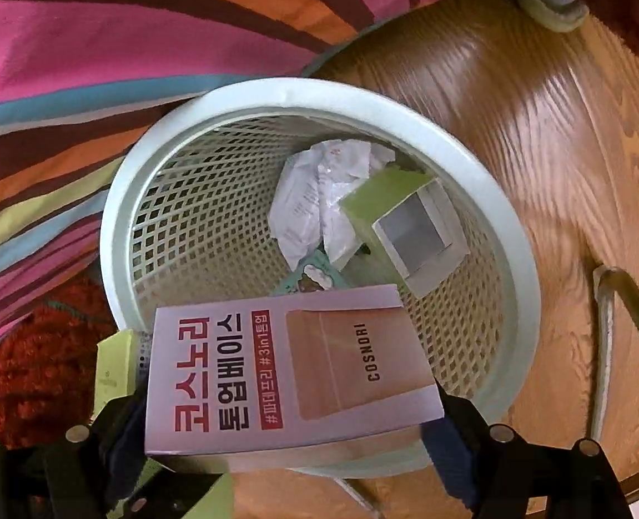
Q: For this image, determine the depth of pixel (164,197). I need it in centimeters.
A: About 18.3 centimeters
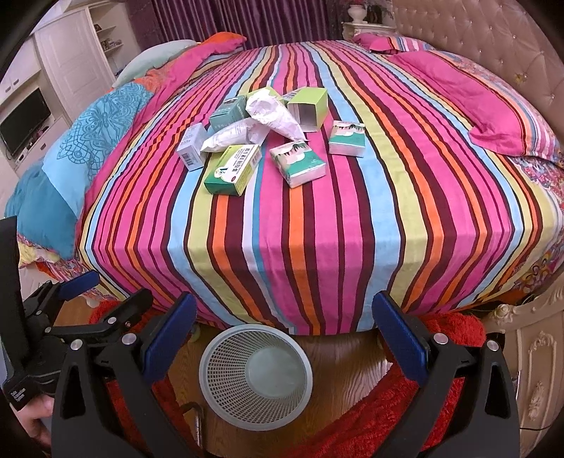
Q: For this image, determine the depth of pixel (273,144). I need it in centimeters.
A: About 33.8 centimeters
